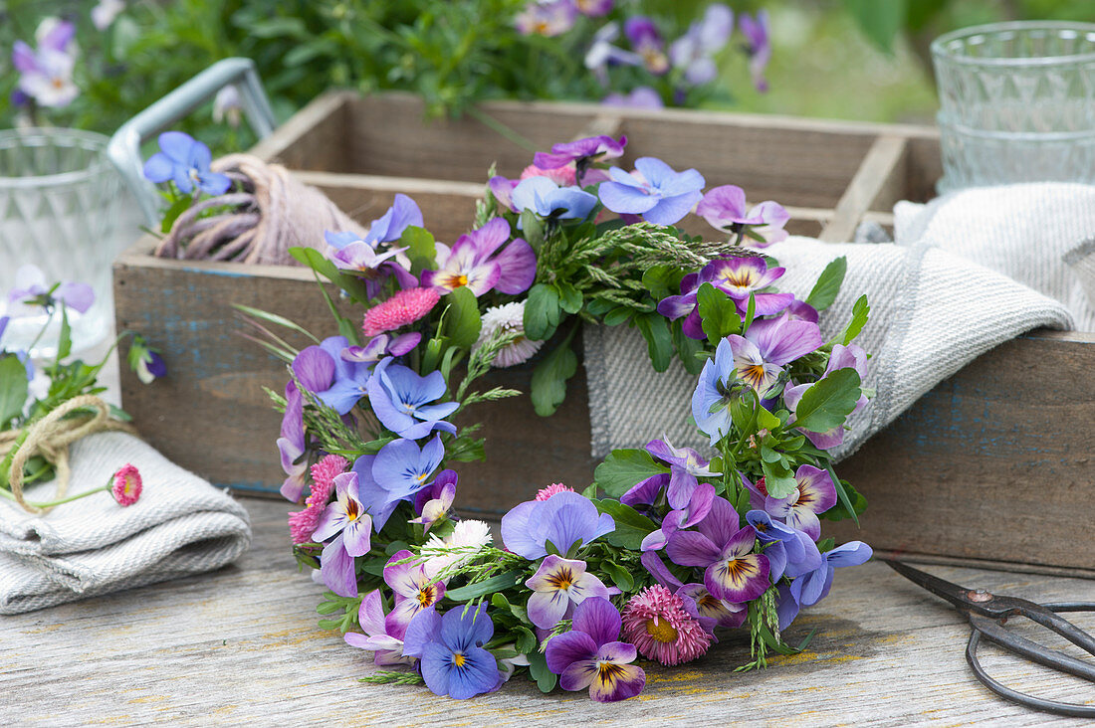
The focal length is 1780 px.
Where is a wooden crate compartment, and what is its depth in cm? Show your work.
Location: (555, 447)
Endpoints: (121, 257), (1094, 394)
Apparent size = sqrt((1094 - 121)^2 + (394 - 257)^2) = 983 px
Physical size ≈ 40.8 cm
Distance from the camera = focal length * physical size / apparent size = 1780 * 40.8 / 983 = 73.9 cm
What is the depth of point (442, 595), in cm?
60.3
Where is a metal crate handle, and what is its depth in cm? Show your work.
Location: (178, 110)
Endpoints: (119, 170), (258, 72)
Apparent size = sqrt((258 - 119)^2 + (170 - 72)^2) = 170 px
Physical size ≈ 7.9 cm
Distance from the camera = focal length * physical size / apparent size = 1780 * 7.9 / 170 = 82.7 cm
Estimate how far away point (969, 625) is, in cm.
64.1
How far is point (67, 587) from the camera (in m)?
0.670
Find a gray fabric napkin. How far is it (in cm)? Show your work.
Location: (904, 307)
Endpoints: (592, 417), (1092, 234)
Apparent size = sqrt((1092 - 592)^2 + (417 - 234)^2) = 532 px
Physical size ≈ 20.1 cm
Distance from the camera = focal length * physical size / apparent size = 1780 * 20.1 / 532 = 67.3 cm
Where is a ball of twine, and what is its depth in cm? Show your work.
Location: (254, 218)
Endpoints: (160, 242), (337, 207)
Apparent size = sqrt((337 - 160)^2 + (242 - 207)^2) = 180 px
Physical size ≈ 7.5 cm
Distance from the camera = focal length * physical size / apparent size = 1780 * 7.5 / 180 = 74.2 cm
